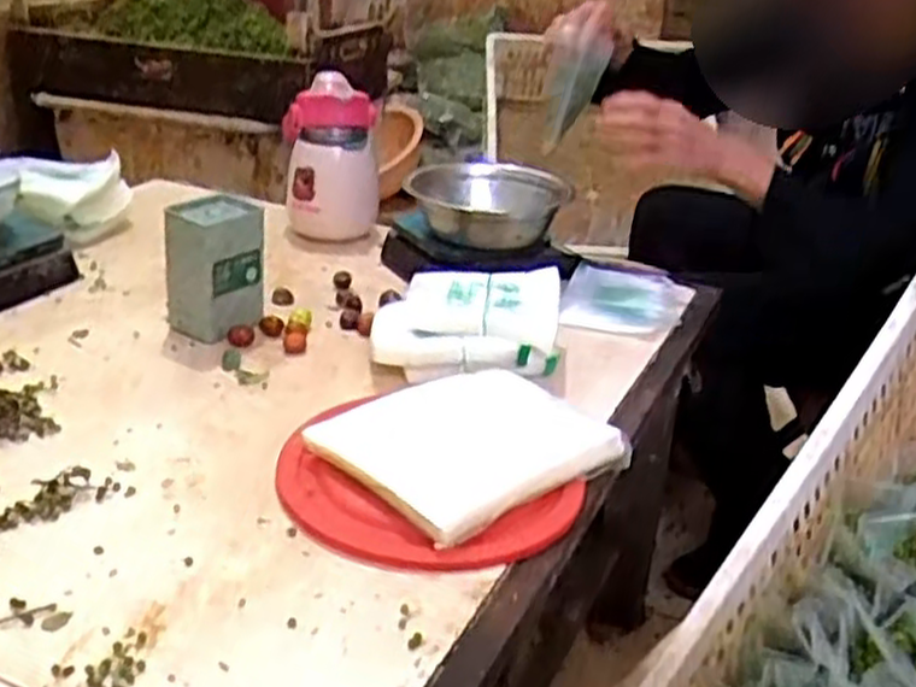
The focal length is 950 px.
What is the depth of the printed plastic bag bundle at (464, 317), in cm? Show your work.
Endpoints: (371, 328), (558, 322)
Physical size ≈ 17.8 cm
Size in the image = √((558 - 371)² + (328 - 322)²) = 187 px
Depth = focal length × physical size / size in the image = 950 × 17.8 / 187 = 90.4 cm
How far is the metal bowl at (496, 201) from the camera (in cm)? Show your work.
Endpoints: (404, 189), (570, 189)
Physical size ≈ 19.2 cm
Size in the image = 570 - 404 = 166 px
Depth = focal length × physical size / size in the image = 950 × 19.2 / 166 = 109.9 cm
